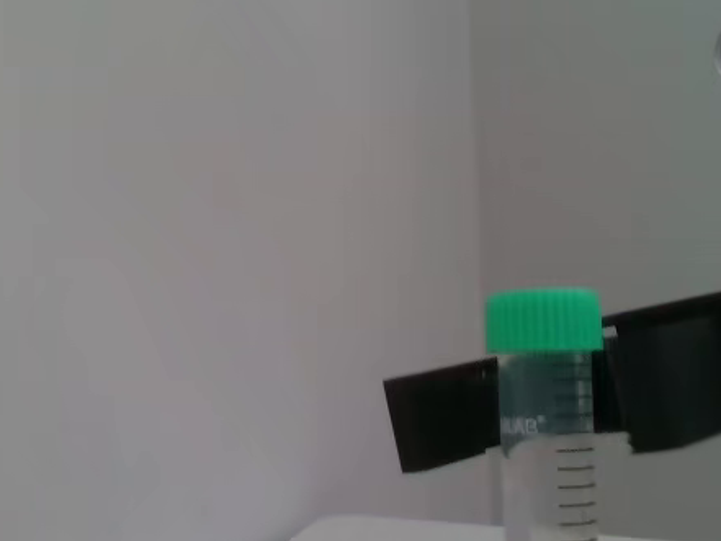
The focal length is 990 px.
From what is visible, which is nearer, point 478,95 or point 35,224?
point 35,224

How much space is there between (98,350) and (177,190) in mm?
113

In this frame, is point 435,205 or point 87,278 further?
point 435,205

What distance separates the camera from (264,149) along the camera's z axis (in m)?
0.67

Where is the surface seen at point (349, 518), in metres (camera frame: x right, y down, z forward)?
(-0.009, 0.181, 0.731)

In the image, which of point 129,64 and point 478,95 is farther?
point 478,95

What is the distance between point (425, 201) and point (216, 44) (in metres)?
0.35

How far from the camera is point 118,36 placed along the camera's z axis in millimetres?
532

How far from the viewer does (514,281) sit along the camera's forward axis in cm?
102.2

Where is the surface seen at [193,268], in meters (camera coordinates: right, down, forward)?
(-0.100, -0.001, 0.593)

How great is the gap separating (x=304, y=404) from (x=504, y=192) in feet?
1.29

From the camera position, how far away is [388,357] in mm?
842

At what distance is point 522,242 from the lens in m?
1.01

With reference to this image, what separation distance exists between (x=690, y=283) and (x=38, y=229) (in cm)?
66.6

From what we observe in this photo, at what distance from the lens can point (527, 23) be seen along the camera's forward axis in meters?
0.99

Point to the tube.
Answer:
(550, 514)

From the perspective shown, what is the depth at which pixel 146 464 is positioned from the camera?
1.806ft

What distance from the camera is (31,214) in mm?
473
